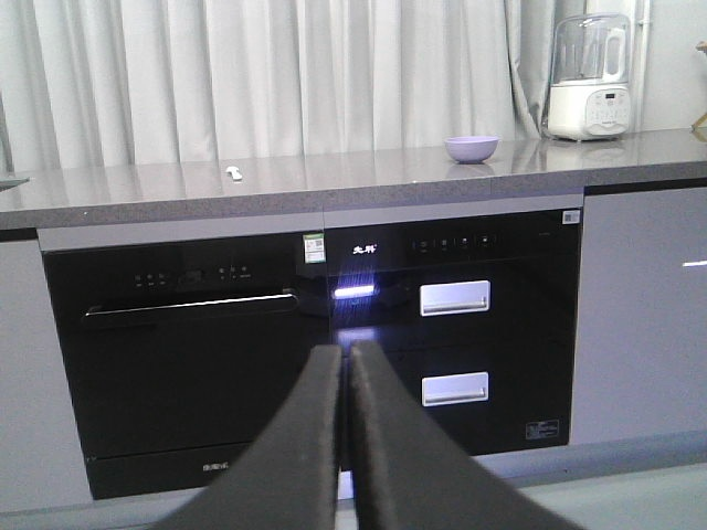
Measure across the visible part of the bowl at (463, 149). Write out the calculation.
True size: about 11.4 cm
Edges: (446, 149), (494, 149)
Size in pixels = 494 - 446 = 48 px
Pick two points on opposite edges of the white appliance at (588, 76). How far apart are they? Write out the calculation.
True size: about 22.7 cm
Edges: (552, 76), (628, 76)
Size in pixels = 628 - 552 = 76 px
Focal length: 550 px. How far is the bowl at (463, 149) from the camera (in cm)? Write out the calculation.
Depth = focal length * true size / size in pixels = 550 * 11.4 / 48 = 130.6 cm
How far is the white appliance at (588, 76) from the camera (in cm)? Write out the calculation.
Depth = focal length * true size / size in pixels = 550 * 22.7 / 76 = 164.3 cm
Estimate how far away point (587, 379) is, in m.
1.366
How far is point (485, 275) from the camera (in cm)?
126.4
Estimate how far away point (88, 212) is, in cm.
112.1
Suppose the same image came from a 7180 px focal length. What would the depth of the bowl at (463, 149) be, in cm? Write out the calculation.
Depth = focal length * true size / size in pixels = 7180 * 11.4 / 48 = 1705.2 cm
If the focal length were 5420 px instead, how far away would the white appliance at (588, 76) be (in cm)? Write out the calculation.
Depth = focal length * true size / size in pixels = 5420 * 22.7 / 76 = 1618.9 cm
